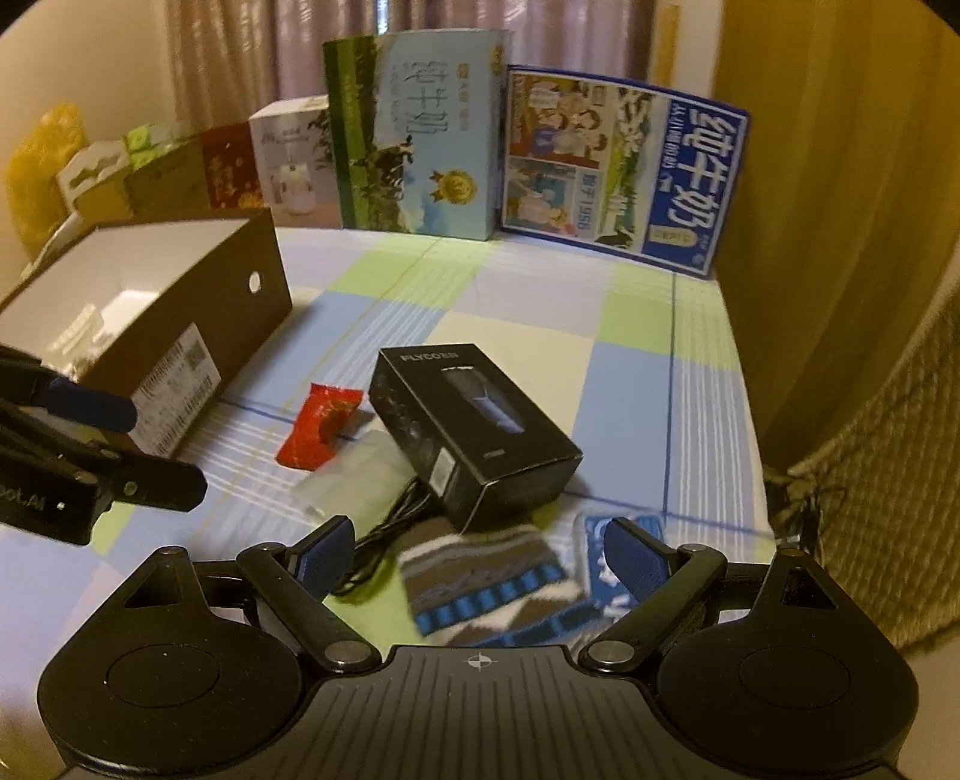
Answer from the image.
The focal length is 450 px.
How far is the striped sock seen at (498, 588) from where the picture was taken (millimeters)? I'd estimate 219 millimeters.
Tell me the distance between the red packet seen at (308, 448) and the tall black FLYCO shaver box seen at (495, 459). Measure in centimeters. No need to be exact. ~14 centimeters
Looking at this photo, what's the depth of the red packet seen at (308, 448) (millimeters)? Around 297 millimeters.
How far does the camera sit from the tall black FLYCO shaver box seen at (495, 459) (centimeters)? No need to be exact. 24 centimeters.
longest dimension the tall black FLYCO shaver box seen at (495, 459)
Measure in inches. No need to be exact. It measures roughly 6 inches.
